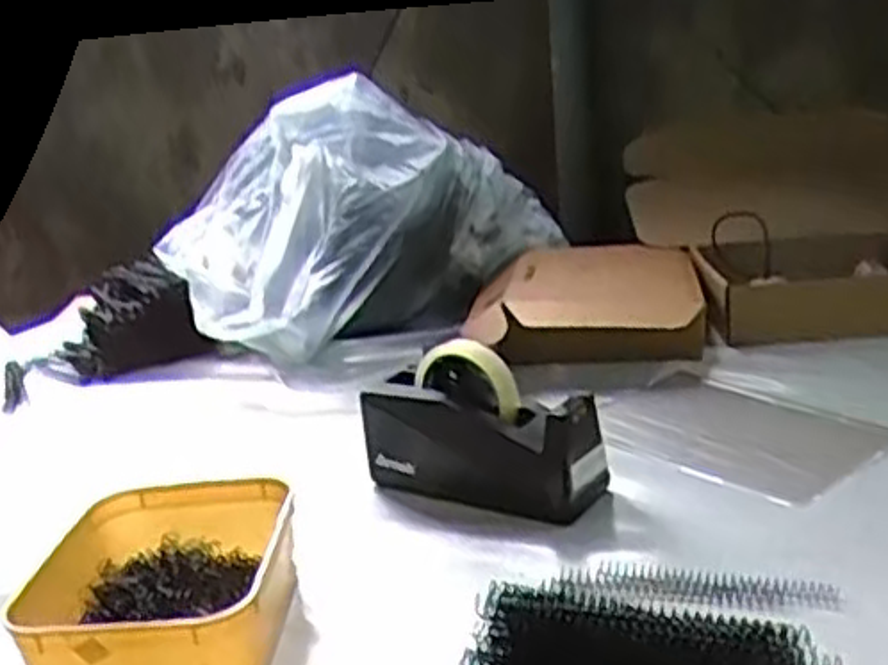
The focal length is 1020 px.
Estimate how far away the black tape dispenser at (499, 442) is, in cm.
86.2
